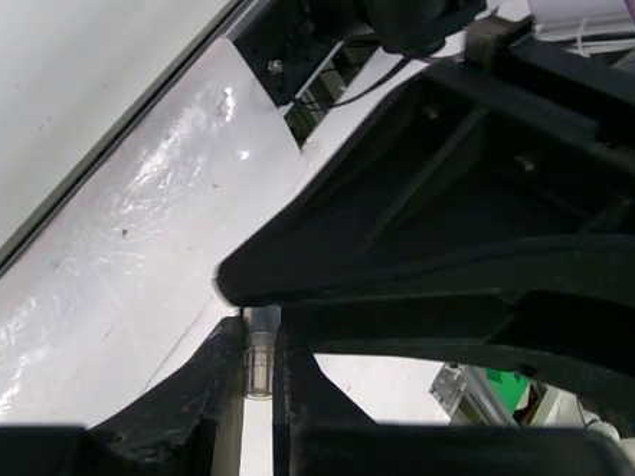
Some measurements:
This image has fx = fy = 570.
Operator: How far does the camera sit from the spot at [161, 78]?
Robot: 16.9 inches
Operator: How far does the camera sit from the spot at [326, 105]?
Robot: 21.5 inches
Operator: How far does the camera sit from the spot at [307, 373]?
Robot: 4.0 inches
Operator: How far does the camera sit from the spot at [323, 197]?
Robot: 5.7 inches
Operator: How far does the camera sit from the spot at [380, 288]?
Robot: 5.1 inches
